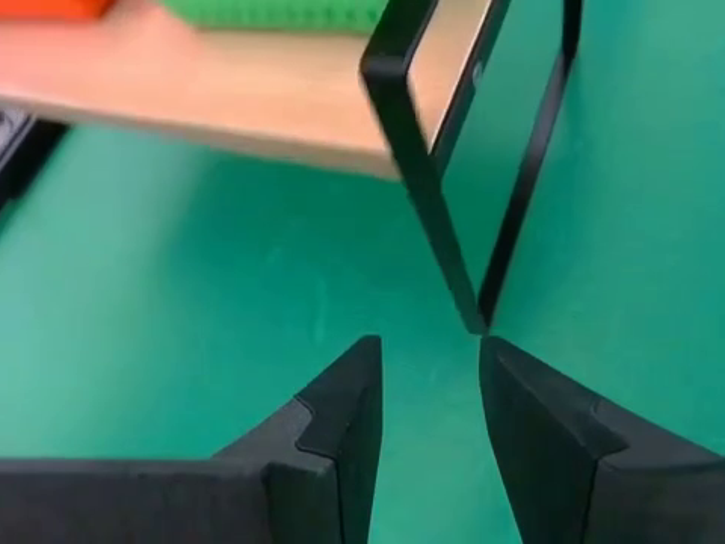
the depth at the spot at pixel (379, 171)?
Approximately 0.143 meters.
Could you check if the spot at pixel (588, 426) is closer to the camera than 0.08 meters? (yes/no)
yes
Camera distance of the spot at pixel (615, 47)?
Its depth is about 0.305 meters.
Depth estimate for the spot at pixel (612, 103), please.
Roughly 0.289 meters from the viewpoint.
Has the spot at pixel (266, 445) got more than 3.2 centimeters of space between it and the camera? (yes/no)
yes
